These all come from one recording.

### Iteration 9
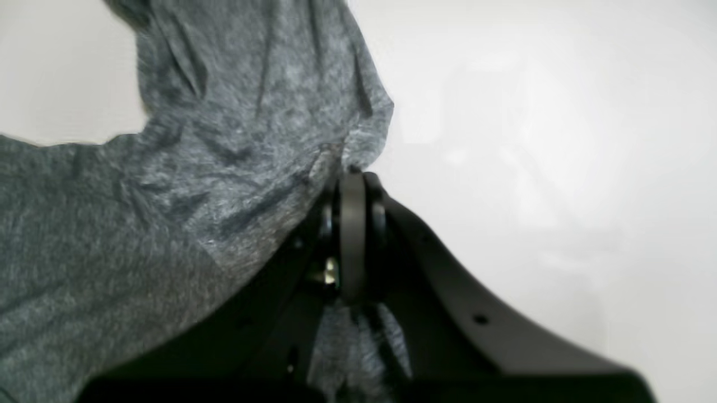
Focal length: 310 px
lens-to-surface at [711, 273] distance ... 15.3 cm
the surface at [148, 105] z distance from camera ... 17.0 cm

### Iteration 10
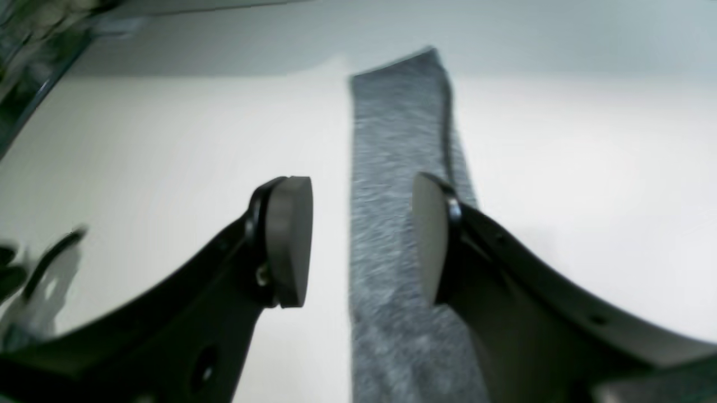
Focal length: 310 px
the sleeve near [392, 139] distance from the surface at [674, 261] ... 23.3 cm

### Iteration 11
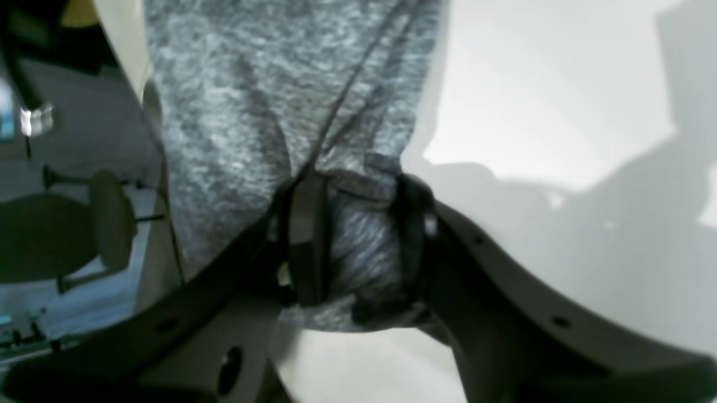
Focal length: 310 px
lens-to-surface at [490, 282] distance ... 6.3 cm
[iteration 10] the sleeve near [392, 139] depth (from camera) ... 31.2 cm
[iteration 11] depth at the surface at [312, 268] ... 8.5 cm
